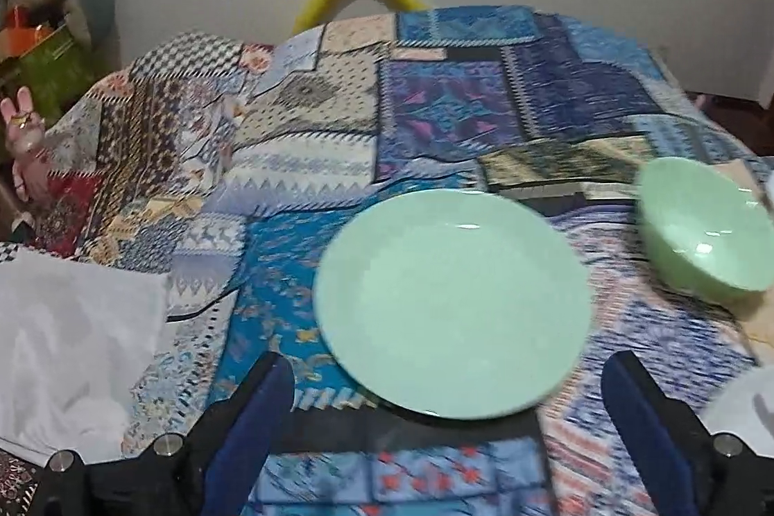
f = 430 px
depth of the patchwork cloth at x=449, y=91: 0.609 m
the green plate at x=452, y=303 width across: 0.183 m
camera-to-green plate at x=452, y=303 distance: 0.284 m
